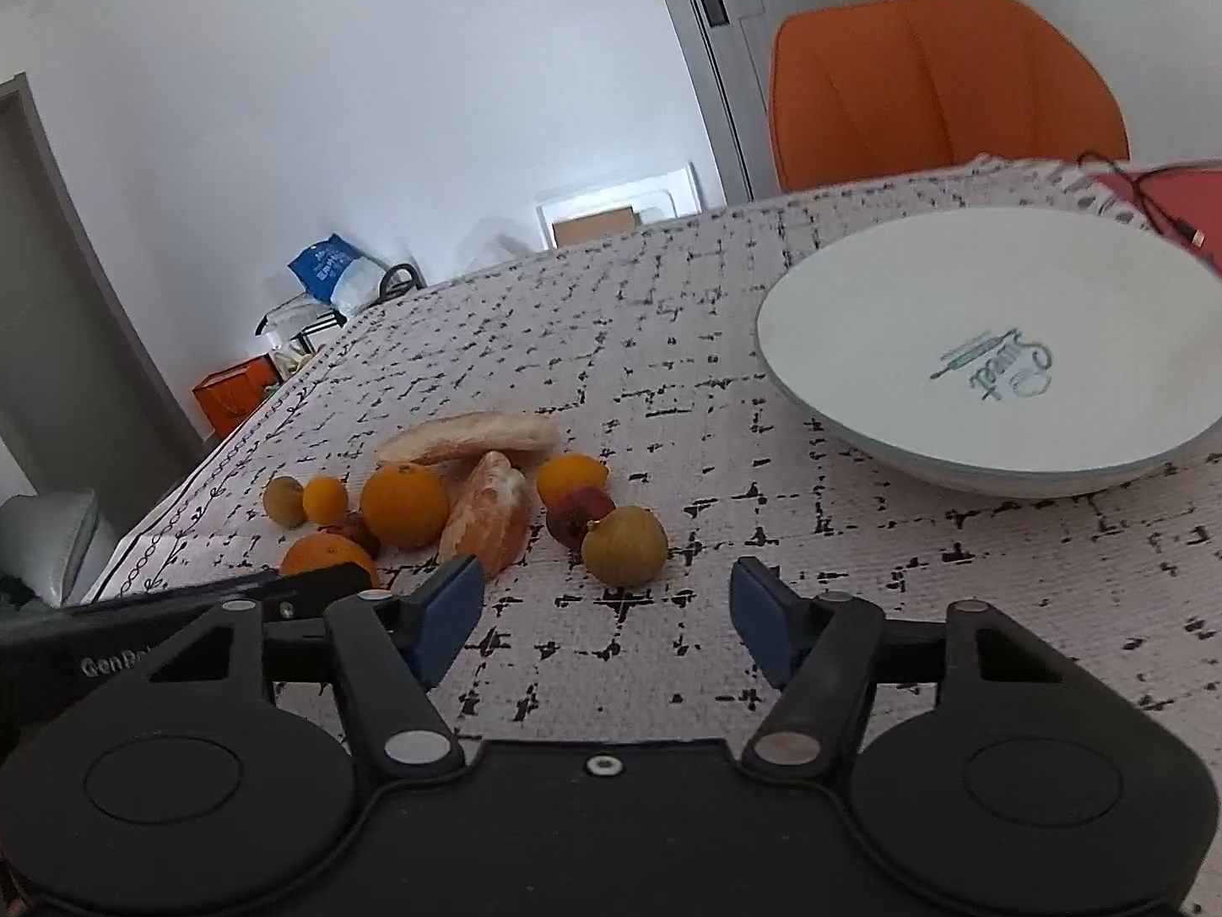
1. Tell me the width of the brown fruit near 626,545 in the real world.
about 0.027 m
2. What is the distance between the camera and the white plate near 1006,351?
about 0.223 m
